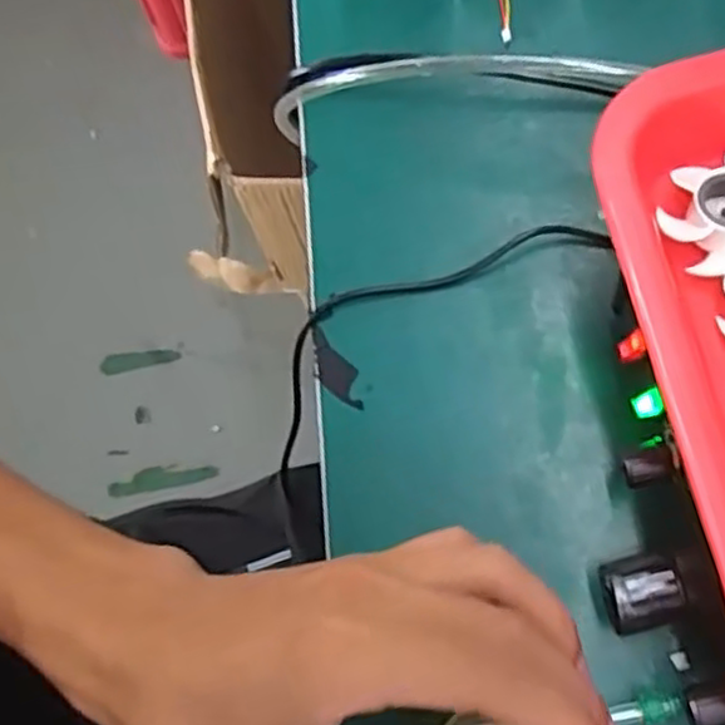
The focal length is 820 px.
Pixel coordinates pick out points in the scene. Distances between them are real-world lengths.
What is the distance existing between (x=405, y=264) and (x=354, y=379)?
0.06 m

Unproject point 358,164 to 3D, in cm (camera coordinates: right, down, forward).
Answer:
(0.0, -9.2, 39.3)

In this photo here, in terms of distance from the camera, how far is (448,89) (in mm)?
393

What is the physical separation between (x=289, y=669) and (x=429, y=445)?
0.15 m

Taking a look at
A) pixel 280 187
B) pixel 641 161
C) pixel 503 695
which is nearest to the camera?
pixel 503 695

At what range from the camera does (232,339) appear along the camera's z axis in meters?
1.18

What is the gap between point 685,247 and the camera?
0.27m

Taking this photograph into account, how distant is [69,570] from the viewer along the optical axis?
0.28 m

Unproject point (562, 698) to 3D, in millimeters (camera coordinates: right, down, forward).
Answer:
(54, 90, 211)

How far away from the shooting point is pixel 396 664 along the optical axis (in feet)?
0.69

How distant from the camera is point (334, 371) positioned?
0.36m

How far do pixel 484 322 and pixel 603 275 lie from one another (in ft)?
0.19

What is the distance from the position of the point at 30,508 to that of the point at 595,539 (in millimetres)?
209

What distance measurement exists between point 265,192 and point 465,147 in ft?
1.29

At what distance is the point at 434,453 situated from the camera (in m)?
0.35

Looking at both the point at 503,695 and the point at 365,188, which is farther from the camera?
the point at 365,188

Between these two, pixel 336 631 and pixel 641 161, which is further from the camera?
pixel 641 161

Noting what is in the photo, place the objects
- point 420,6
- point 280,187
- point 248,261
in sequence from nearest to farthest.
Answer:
point 420,6 < point 280,187 < point 248,261

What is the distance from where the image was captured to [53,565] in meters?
0.28

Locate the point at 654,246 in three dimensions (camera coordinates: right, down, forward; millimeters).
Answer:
(103, -41, 277)

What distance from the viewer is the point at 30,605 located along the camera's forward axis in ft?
0.89

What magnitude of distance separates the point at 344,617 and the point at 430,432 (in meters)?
0.14
